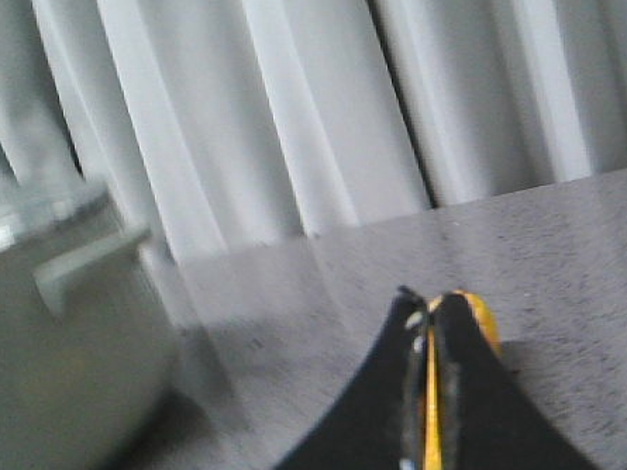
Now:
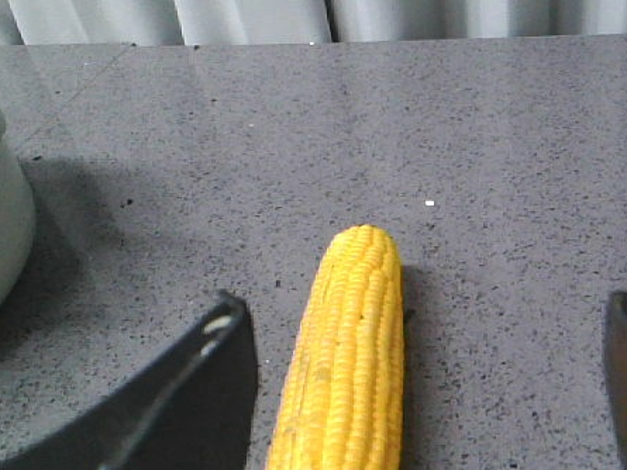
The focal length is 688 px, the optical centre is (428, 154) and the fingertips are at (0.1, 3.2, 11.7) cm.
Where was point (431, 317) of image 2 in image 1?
[535, 372]
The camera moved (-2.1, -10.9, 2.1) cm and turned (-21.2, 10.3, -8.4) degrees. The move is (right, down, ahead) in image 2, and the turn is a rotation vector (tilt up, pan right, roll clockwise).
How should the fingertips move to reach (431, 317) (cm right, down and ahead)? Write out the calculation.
In image 1: (535, 372)
Lens distortion: small
Without the rotation = (535, 372) rotated by (21.2, -10.3, 8.4) degrees = (395, 114)
Disparity in y = 114 - 317 = -203 px
Pixels from centre = 114 - 154 = -40 px
Depth = (focal length * move down - pixels from centre * move ahead) / disparity = (688 * (-10.9) - (-40) * 2.1) / (-203) = (-7499.2 - (-84)) / (-203) = -7415.2 / (-203) = 36.5 cm
Right of the camera = (x - centre x) * depth / focal length = (431 - 428) * 36.5 / 688 = 0.2 cm
Down from the camera = (y - centre y) * depth / focal length = (317 - 154) * 36.5 / 688 = 8.6 cm
From the fingertips = (right, down, depth) - fingertips = (0.2, 8.6, 36.5) - (0.1, 3.2, 11.7) = (0.1, 5.4, 24.8) cm
Between the fingers? no
